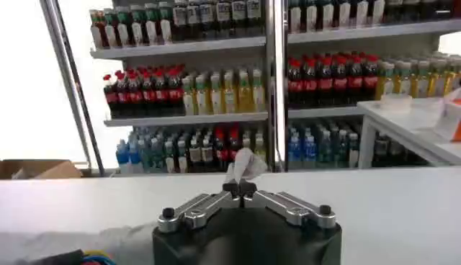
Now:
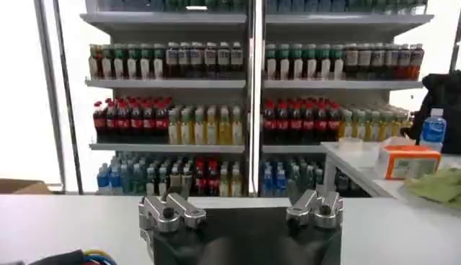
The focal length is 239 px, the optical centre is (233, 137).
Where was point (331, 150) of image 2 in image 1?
[372, 110]
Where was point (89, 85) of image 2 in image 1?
[96, 57]
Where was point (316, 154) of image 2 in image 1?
[350, 117]
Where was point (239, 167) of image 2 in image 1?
[263, 135]
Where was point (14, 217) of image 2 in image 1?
[11, 208]
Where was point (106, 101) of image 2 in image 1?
[116, 73]
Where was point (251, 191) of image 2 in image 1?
[277, 160]
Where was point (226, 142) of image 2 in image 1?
[247, 110]
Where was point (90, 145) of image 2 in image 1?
[105, 122]
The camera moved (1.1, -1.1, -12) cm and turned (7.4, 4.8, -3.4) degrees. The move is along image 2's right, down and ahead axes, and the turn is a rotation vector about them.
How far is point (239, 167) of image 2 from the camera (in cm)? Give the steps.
Match in image 1: (263, 135)
Lens distortion: small
Corrected for the turn = (263, 135) rotated by (-7.4, -4.8, 3.4) degrees = (242, 167)
Disparity in x = 242 − 239 = 3 px, too small to triangulate
Depth ≈ 144.9 cm
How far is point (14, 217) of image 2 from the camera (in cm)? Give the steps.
Match in image 1: (11, 208)
Lens distortion: small
Corrected for the turn = (11, 208) rotated by (-7.4, -4.8, 3.4) degrees = (-47, 235)
Disparity in x = -47 − 14 = -61 px
Pixels from centre = -47 − 233 = -280 px
Depth = (focal length × move right − pixels from centre × move ahead) ÷ disparity = (239 × 1.1 − (-280) × (-12)) ÷ (-61) = (262.9 − 3360) ÷ (-61) = -3097.1 ÷ (-61) = 50.8 cm
